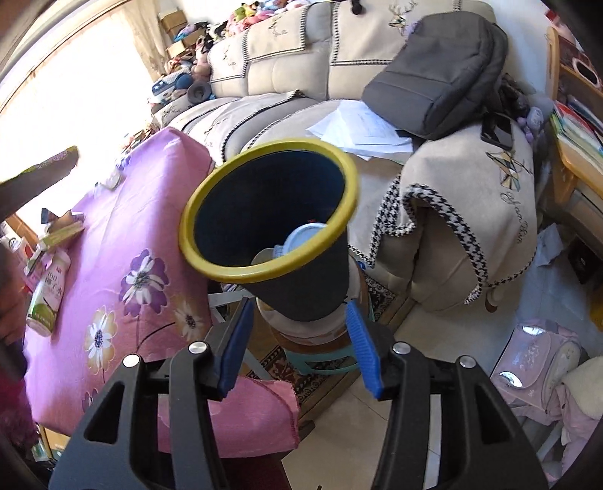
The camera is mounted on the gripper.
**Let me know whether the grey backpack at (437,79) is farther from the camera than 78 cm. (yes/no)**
no

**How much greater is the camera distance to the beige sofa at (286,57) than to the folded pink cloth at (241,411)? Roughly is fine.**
approximately 84 cm

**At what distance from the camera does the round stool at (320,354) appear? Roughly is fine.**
approximately 48 cm

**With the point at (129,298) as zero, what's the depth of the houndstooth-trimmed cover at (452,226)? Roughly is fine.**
approximately 9 cm

